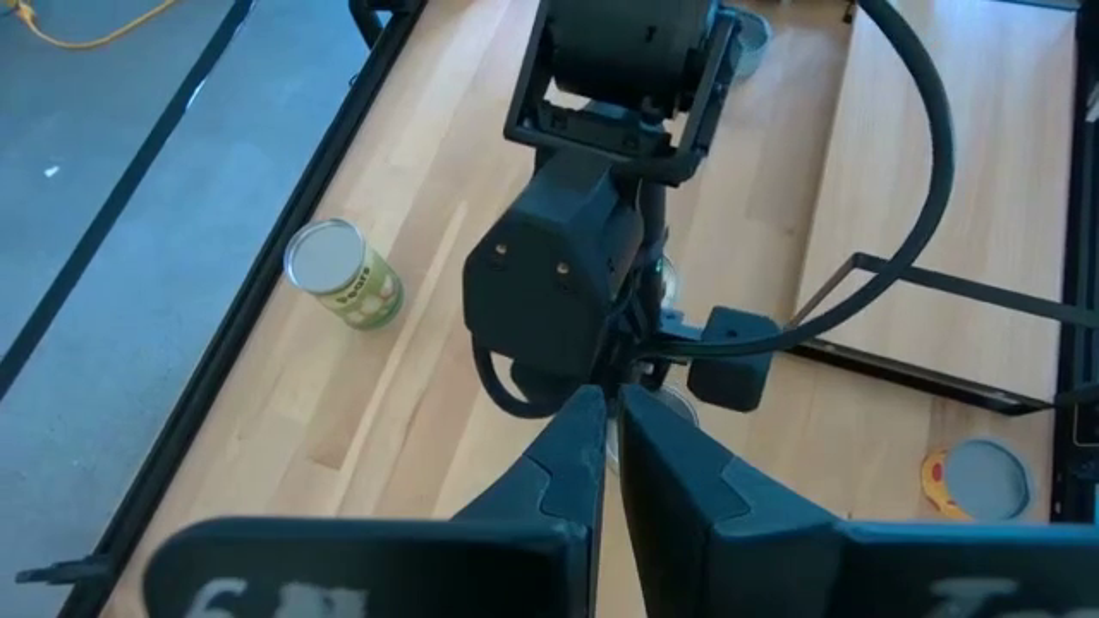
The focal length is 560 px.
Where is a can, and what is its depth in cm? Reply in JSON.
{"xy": [337, 268], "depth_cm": 45.3}
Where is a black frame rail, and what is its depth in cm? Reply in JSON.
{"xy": [90, 574], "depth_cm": 45.2}
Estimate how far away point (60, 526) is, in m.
1.331
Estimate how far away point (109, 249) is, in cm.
157.5
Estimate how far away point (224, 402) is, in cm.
52.1
